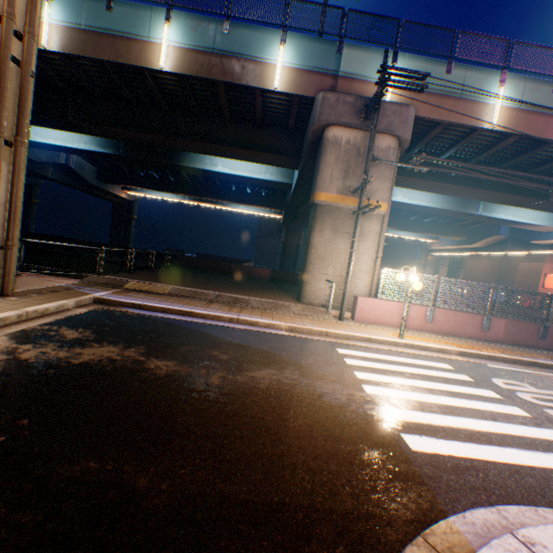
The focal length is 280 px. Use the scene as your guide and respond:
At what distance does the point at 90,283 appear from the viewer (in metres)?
10.2

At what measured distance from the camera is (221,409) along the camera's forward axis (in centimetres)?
388

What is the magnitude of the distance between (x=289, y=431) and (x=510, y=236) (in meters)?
33.1

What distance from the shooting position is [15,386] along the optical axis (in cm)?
366

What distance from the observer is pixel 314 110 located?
12000 millimetres

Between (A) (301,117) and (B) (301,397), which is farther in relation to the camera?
(A) (301,117)

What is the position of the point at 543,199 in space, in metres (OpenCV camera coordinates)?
(15.85, -4.60, 16.44)

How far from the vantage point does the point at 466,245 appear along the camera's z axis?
3325 cm

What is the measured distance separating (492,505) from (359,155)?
11824 millimetres

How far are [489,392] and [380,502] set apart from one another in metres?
5.03

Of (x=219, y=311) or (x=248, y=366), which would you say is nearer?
(x=248, y=366)

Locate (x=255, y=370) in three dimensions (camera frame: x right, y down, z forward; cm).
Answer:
(-41, 182, 538)

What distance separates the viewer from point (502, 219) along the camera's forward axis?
2222 centimetres

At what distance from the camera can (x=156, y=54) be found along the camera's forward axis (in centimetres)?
1205

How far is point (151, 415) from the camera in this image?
3.51m

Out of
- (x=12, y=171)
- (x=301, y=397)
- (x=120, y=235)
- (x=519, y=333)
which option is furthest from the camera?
(x=120, y=235)

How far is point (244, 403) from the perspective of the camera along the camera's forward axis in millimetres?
4109

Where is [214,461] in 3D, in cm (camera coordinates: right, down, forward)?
(-65, 195, 290)

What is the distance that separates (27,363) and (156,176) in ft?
103

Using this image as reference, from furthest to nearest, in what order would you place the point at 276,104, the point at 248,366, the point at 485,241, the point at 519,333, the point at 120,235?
the point at 120,235 > the point at 485,241 > the point at 276,104 > the point at 519,333 > the point at 248,366

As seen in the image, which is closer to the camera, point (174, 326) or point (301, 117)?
point (174, 326)

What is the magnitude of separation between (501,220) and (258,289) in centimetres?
2126

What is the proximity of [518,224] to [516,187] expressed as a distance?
8697mm
